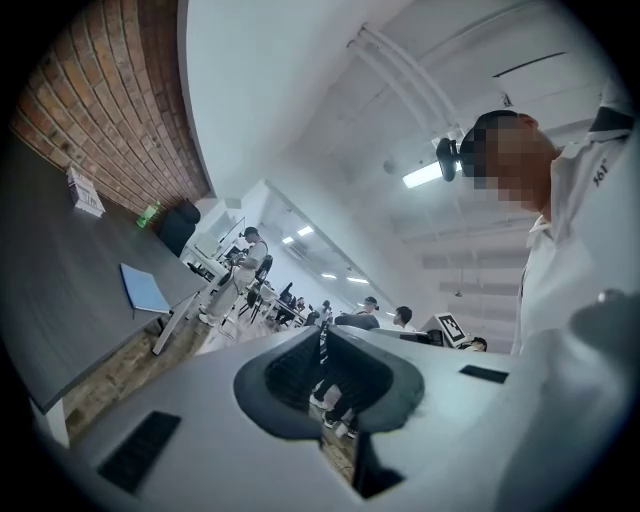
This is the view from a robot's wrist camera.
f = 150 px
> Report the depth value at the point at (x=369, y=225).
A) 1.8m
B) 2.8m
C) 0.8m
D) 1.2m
B
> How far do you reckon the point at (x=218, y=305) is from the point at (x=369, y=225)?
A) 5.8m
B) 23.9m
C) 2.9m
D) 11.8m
C
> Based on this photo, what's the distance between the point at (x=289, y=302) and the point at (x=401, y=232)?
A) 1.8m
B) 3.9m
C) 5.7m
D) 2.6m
B
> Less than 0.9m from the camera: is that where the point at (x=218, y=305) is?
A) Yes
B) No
B
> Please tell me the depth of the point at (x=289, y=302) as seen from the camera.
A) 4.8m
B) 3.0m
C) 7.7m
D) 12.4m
A
